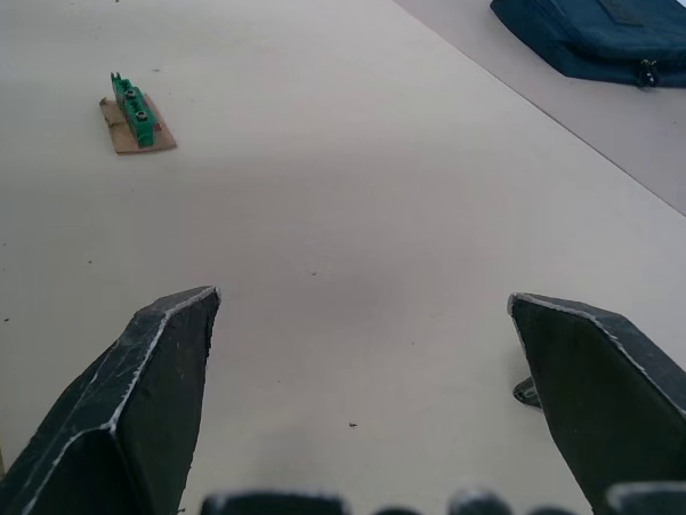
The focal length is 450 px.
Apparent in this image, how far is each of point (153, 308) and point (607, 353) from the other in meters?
0.077

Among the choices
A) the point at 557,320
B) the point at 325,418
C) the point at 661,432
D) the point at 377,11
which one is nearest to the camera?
the point at 661,432

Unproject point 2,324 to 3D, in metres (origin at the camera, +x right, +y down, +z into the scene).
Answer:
(-0.118, 0.023, 0.153)

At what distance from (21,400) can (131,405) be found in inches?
4.31

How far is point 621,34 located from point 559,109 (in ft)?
0.513

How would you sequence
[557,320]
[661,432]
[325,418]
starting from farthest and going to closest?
[325,418] > [557,320] > [661,432]

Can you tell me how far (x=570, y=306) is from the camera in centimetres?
8.4

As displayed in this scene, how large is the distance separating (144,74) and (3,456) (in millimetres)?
222

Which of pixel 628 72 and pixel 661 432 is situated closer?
pixel 661 432

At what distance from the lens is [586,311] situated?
78 millimetres

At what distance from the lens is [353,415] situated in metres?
0.158

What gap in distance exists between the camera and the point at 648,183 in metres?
0.321

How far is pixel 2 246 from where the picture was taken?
0.569 feet

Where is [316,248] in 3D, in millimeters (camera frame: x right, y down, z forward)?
(-12, -4, 206)

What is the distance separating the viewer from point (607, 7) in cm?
48.4

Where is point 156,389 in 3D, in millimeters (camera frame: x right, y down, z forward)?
(-28, 20, 67)

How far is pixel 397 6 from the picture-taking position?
1.506 ft

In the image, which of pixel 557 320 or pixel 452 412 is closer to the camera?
pixel 557 320

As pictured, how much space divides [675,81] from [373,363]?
0.512 m

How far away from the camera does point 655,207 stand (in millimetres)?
300

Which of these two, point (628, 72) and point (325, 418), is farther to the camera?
point (628, 72)

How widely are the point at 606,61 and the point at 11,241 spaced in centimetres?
50.8

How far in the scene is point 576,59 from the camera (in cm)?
43.3
